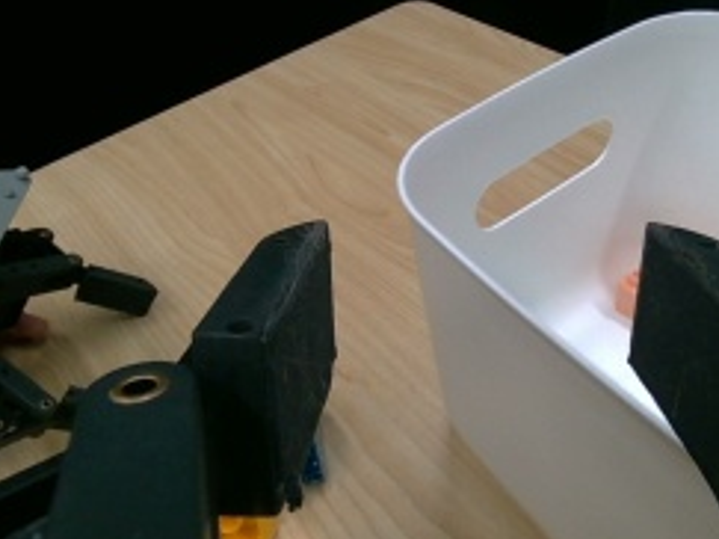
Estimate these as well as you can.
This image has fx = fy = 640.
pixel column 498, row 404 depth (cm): 22.1
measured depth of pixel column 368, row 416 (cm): 32.2
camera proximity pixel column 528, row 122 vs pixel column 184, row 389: pixel column 184, row 389
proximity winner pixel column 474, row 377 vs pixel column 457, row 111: pixel column 474, row 377
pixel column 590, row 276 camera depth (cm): 33.8
